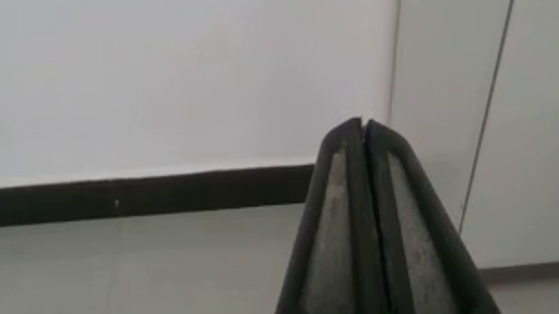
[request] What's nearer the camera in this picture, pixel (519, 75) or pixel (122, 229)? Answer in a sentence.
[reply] From the camera's viewpoint, the closer of pixel (519, 75) and pixel (122, 229) is pixel (519, 75).
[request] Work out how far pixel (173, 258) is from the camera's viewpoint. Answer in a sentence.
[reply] Pixel (173, 258) has a depth from the camera of 703 mm.
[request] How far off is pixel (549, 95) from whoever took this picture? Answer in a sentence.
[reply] Pixel (549, 95) appears at a camera distance of 419 mm.
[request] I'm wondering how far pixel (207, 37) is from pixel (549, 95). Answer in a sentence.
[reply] Going straight from pixel (549, 95) to pixel (207, 37) covers 347 mm.
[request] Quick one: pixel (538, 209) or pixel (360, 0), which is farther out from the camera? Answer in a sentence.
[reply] Comparing pixel (360, 0) with pixel (538, 209), the object at greater depth is pixel (360, 0).
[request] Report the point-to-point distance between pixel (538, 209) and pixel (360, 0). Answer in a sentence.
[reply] The real-world distance between pixel (538, 209) and pixel (360, 0) is approximately 276 mm.
